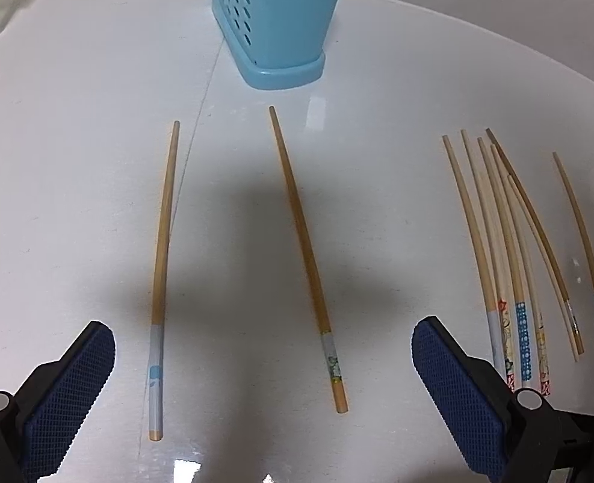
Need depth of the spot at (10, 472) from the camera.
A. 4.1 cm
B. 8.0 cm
A.
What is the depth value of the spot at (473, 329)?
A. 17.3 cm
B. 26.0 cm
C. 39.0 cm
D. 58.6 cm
B.
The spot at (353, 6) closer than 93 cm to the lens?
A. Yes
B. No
A.
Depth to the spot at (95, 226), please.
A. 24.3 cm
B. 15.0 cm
A.
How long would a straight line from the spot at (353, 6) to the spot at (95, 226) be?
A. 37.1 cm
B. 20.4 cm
A.
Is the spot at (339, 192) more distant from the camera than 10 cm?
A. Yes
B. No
A.
